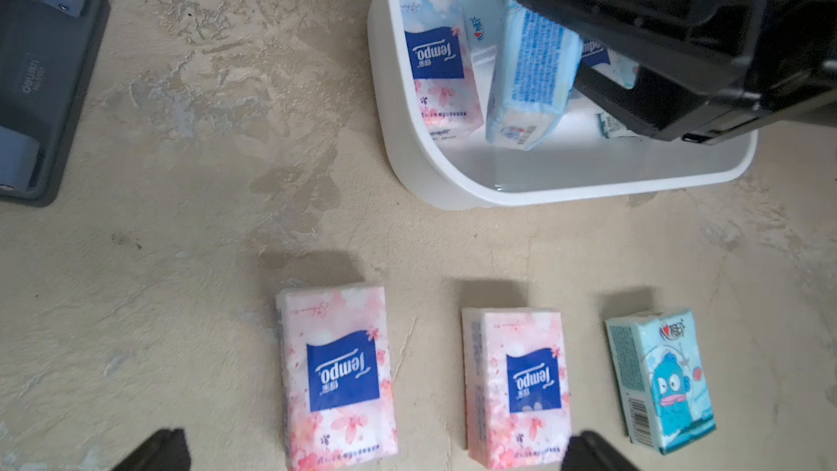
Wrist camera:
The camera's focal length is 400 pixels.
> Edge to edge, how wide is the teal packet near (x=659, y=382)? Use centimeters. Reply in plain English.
The estimated width of the teal packet near (x=659, y=382) is 5.1 cm.
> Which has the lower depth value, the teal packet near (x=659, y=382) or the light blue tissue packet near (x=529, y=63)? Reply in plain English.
In this photo, of the teal packet near (x=659, y=382) and the light blue tissue packet near (x=529, y=63), the one closer to the camera is the light blue tissue packet.
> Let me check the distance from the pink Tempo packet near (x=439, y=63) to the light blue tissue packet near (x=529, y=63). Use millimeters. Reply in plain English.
The pink Tempo packet near (x=439, y=63) and the light blue tissue packet near (x=529, y=63) are 64 mm apart.
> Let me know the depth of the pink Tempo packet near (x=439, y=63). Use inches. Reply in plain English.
Measured from the camera, the pink Tempo packet near (x=439, y=63) is 8.8 in away.
